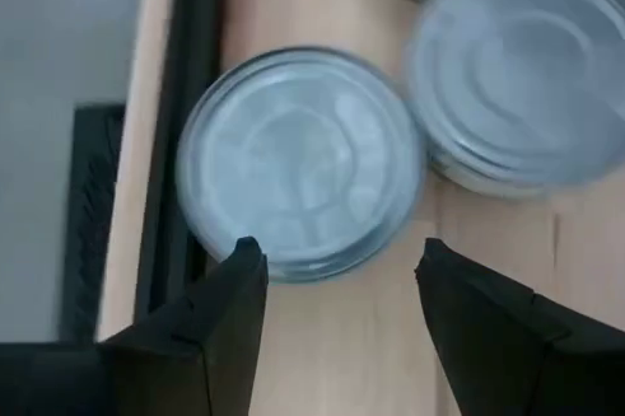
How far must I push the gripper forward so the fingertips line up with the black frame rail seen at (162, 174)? Still 6.7 centimetres.
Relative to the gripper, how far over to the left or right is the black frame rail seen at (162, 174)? Should be 6.9 centimetres to the left.
